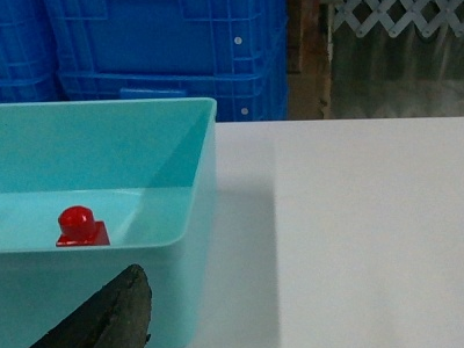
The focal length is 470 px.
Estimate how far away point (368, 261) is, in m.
0.41
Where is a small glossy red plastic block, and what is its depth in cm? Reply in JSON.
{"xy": [81, 230], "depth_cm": 36.5}
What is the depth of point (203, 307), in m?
0.37
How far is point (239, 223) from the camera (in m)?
0.46
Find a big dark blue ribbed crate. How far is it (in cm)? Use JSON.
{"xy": [204, 14], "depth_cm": 63.1}
